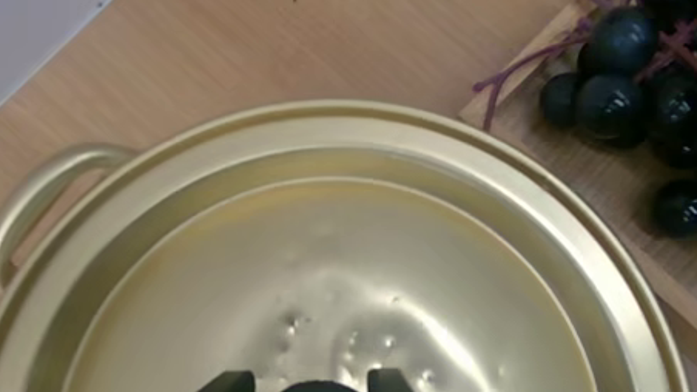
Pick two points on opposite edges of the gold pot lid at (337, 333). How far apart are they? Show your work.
Real size ≈ 17.6 cm
Edges: (6, 290), (683, 379)
Size in the image = √((683 − 6)² + (379 − 290)²) = 683 px
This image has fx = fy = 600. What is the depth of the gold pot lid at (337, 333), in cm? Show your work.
Distance from the camera = focal length × real size ÷ size in the image = 600 × 17.6 ÷ 683 = 15.5 cm
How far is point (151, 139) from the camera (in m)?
0.25
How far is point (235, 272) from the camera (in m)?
0.16
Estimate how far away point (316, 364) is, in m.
0.16
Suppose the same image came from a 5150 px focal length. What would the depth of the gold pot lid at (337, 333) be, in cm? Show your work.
Distance from the camera = focal length × real size ÷ size in the image = 5150 × 17.6 ÷ 683 = 132.7 cm
